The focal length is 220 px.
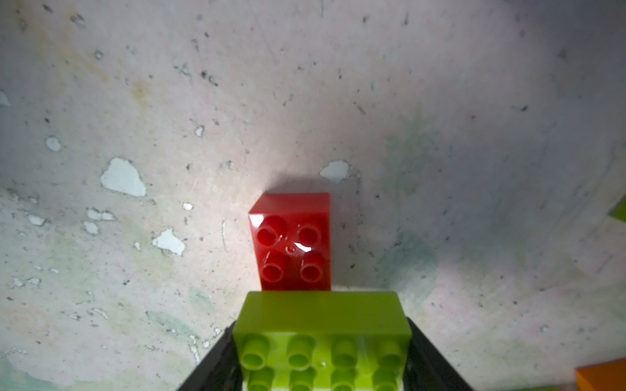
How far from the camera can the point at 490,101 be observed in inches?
3.33

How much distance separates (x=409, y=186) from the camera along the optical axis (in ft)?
0.323

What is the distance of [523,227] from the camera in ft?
0.335

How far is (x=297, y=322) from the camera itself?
73 millimetres

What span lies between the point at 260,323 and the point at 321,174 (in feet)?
0.196

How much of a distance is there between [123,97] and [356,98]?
98 millimetres

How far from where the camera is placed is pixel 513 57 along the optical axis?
7.9 centimetres

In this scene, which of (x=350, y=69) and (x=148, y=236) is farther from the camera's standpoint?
(x=148, y=236)

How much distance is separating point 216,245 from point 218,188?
30 millimetres

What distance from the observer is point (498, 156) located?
0.300 feet

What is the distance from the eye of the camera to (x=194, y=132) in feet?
0.316

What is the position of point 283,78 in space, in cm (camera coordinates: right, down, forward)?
(-1.3, -4.5, 8.6)

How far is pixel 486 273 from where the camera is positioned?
112 mm

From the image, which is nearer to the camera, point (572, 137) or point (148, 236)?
point (572, 137)

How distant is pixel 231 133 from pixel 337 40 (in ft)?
0.179

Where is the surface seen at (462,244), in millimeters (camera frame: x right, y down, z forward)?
(71, 20, 107)

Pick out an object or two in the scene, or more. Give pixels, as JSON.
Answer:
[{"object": "lime-green studded plastic brick", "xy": [322, 314]}]

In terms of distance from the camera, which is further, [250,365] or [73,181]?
[73,181]
